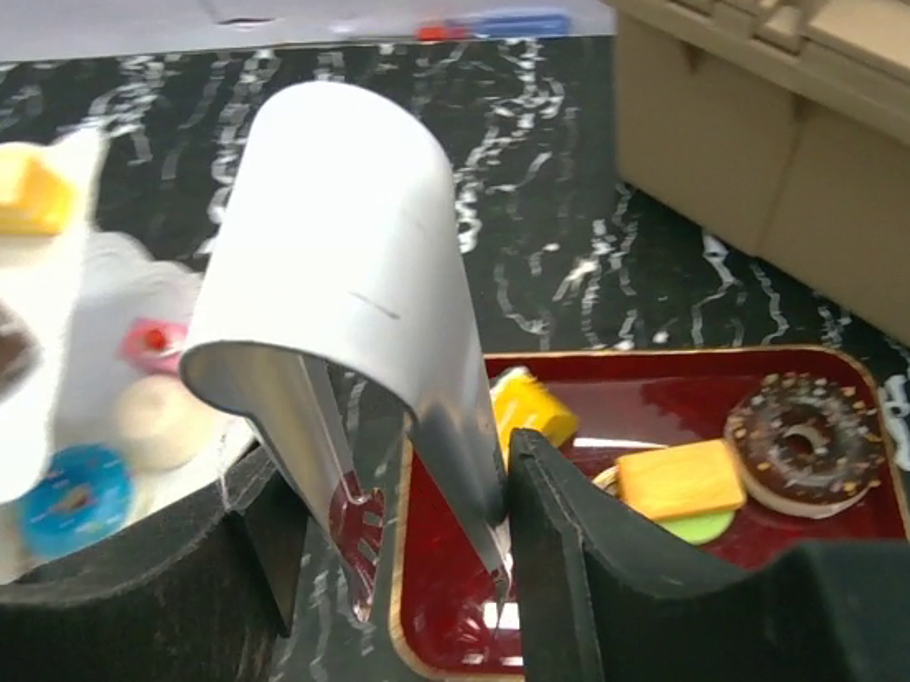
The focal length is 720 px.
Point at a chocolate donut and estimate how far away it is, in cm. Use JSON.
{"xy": [803, 435], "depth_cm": 34.6}
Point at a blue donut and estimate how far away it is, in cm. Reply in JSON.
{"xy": [73, 498], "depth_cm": 38.7}
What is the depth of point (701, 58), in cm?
32.4
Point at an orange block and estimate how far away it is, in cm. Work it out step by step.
Position in the image: (678, 476)
Edge pixels: (674, 446), (686, 516)
Span in pixels = sqrt((686 - 674)^2 + (516 - 446)^2) = 71 px
True span ≈ 3.5 cm
Distance = focal length * true span / span in pixels = 720 * 3.5 / 71 = 35.5 cm
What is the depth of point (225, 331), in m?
0.08
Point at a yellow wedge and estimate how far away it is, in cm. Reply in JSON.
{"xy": [536, 406], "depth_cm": 35.4}
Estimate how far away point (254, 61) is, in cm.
58.3
